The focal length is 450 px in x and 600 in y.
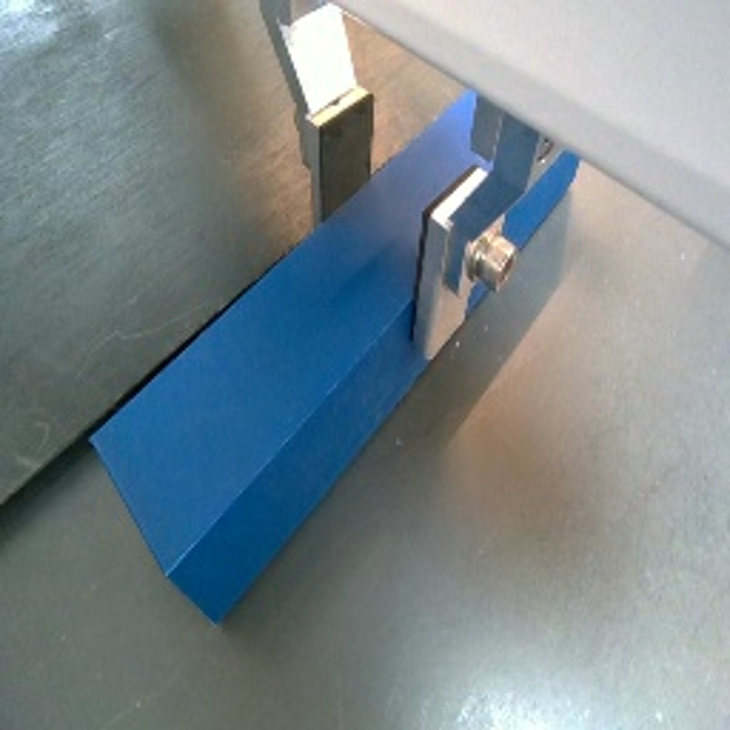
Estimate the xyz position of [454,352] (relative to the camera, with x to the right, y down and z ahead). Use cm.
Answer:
(3.7, -0.4, 16.7)

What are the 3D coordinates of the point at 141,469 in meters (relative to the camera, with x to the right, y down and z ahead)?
(-0.057, 0.020, 0.118)

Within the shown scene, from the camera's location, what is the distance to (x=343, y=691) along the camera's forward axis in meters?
0.119

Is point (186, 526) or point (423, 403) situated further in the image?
point (423, 403)

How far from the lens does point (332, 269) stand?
5.94 inches

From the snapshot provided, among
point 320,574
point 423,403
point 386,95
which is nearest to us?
point 320,574

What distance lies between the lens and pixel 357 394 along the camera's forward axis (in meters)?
0.142

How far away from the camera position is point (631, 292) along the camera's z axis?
0.176m

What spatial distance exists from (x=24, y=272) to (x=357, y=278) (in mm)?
107

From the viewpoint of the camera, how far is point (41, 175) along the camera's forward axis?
0.144m

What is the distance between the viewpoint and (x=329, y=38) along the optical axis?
0.139 meters

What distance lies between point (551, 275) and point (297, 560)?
5.13 inches

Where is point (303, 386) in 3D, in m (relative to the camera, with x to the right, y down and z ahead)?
(-0.015, 0.004, 0.129)

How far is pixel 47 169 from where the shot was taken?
0.145 m

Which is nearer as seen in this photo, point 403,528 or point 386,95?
point 403,528

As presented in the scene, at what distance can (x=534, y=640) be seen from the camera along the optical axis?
4.80 inches

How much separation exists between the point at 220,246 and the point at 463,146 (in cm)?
10.0

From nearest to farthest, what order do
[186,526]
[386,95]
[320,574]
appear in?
[186,526] < [320,574] < [386,95]

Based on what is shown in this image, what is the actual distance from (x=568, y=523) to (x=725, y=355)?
8.3cm

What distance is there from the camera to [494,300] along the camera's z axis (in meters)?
0.177

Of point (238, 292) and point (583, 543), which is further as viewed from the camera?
point (238, 292)

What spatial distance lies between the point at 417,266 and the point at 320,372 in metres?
0.038

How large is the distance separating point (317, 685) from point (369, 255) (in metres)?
0.100
